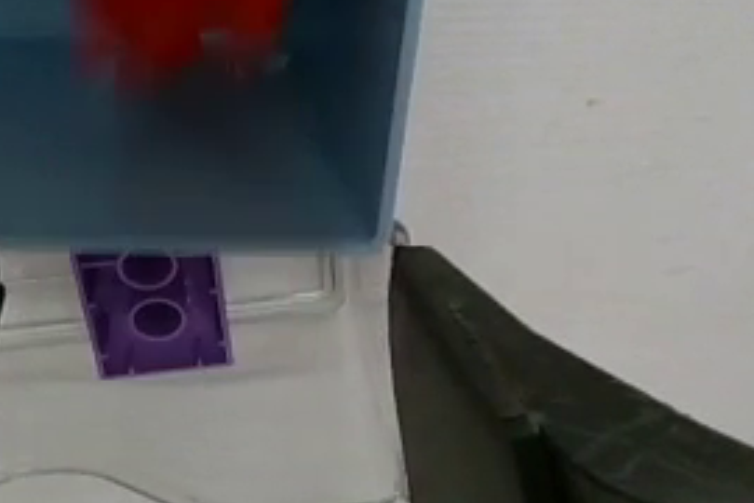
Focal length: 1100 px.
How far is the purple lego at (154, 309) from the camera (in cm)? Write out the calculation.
Actual span ~ 3.1 cm
Edges: (84, 317), (223, 302)
Span in the image = sqrt((223 - 84)**2 + (317 - 302)**2) = 140 px
Depth = focal length * actual span / span in the image = 1100 * 3.1 / 140 = 24.4 cm
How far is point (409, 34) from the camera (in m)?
0.16
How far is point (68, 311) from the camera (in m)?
0.28
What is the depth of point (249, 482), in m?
0.32
